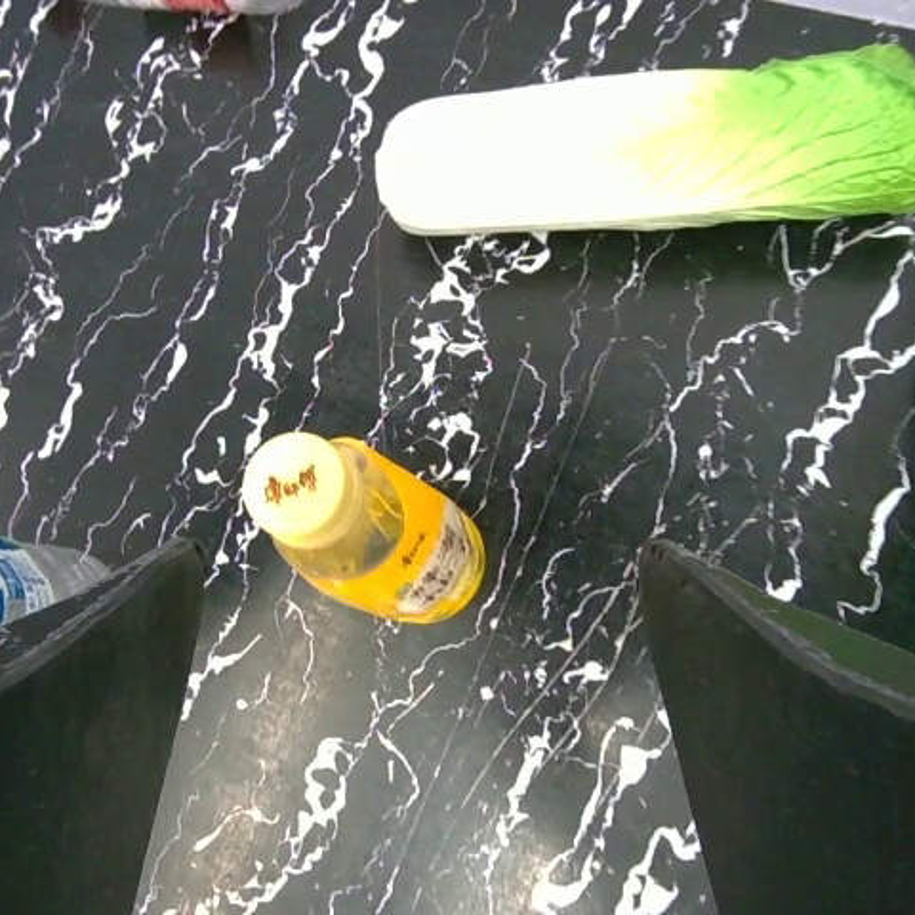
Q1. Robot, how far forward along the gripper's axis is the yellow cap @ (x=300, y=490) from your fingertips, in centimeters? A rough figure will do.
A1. I'd say 4 centimeters.

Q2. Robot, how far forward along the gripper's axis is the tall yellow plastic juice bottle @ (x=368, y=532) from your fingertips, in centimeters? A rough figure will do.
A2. I'd say 5 centimeters.

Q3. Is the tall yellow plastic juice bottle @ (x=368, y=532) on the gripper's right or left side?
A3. I'd say left.

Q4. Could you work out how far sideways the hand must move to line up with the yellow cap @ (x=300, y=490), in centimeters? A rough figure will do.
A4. About 3 centimeters to the left.

